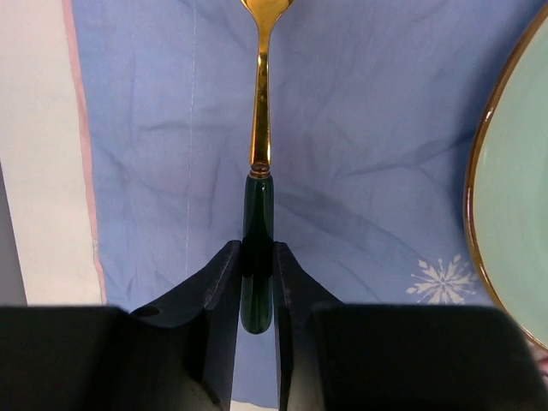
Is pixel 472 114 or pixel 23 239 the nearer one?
pixel 472 114

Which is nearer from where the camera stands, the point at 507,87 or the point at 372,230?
the point at 507,87

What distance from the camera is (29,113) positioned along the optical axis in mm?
164

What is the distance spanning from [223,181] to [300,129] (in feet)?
0.145

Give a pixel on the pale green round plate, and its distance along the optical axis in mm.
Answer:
(514,188), 137 mm

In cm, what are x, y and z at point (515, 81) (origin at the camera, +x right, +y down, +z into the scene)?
(8.6, -4.6, 11.6)

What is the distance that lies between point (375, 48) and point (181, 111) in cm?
8.6

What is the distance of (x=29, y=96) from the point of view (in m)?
0.160

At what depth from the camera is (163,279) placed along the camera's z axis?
7.41 inches

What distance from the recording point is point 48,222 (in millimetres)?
188

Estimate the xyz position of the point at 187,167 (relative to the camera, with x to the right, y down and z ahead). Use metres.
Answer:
(-0.040, -0.021, 0.160)

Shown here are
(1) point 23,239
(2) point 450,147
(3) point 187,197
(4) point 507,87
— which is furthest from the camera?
(1) point 23,239

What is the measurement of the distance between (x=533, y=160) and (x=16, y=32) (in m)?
0.229

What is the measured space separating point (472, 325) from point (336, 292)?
0.147m

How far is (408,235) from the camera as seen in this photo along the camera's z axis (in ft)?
0.516

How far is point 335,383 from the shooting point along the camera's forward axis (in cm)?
3.0

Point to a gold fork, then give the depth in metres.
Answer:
(260, 111), 0.120 metres

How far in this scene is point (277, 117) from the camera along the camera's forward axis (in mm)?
145

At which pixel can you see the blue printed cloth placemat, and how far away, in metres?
(360, 154), 0.146 metres

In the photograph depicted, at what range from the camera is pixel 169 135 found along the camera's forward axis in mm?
156
